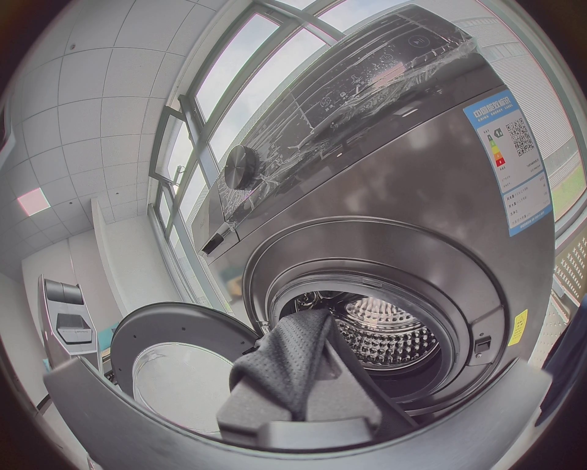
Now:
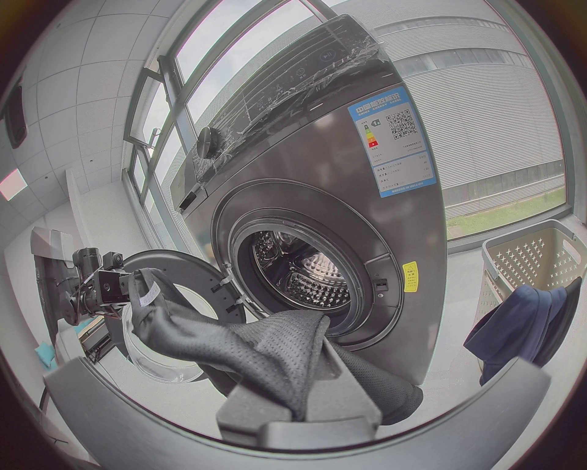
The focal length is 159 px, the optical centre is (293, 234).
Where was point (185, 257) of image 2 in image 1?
[209, 313]
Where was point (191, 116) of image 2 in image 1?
[214, 153]
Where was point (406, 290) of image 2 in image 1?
[510, 344]
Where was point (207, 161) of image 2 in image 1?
[239, 193]
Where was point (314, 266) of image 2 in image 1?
[363, 313]
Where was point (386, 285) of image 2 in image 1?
[488, 344]
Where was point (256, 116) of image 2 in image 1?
[321, 120]
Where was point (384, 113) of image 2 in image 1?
[503, 120]
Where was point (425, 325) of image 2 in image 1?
out of view
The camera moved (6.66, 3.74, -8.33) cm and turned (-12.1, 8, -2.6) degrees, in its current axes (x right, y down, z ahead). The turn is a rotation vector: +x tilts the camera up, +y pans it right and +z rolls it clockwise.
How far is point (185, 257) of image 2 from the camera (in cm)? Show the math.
In image 1: (209, 313)
Lens distortion: too large to triangulate
Depth ≈ 37.8 cm
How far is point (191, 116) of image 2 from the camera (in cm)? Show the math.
In image 1: (214, 153)
Lens distortion: too large to triangulate
Depth ≈ 121.7 cm
